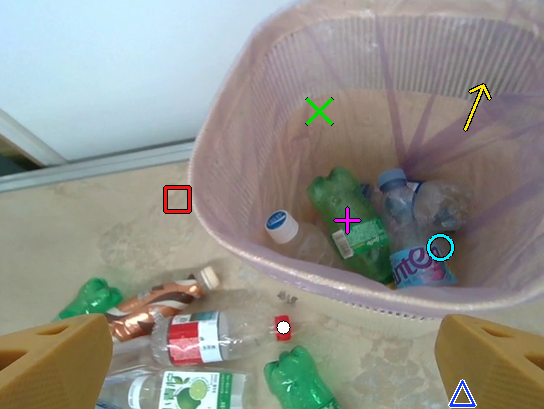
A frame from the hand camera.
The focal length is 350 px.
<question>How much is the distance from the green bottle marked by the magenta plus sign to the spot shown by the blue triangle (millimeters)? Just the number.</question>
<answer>309</answer>
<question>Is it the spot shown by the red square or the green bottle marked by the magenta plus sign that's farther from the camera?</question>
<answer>spot shown by the red square</answer>
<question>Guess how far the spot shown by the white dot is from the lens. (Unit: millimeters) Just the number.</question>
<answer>439</answer>
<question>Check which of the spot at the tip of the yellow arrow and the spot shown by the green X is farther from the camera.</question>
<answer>spot shown by the green X</answer>
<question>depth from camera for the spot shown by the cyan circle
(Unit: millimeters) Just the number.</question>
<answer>432</answer>
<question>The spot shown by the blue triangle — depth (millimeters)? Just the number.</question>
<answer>83</answer>
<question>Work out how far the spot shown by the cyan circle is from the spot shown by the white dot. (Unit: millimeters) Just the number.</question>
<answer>221</answer>
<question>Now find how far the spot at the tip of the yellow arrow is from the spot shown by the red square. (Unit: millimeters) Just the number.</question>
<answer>482</answer>
